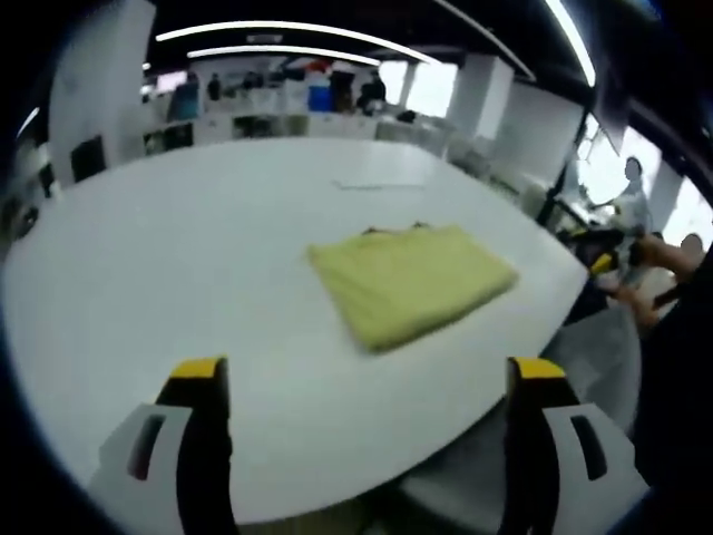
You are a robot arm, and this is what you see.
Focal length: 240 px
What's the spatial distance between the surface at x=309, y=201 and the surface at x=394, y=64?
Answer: 791.4cm
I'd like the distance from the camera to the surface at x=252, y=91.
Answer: 162.7cm
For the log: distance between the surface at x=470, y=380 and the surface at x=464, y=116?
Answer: 474.5cm
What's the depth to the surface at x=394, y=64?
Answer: 551.6cm
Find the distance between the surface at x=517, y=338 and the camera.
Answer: 31.8cm
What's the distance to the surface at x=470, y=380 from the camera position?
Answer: 25.3cm
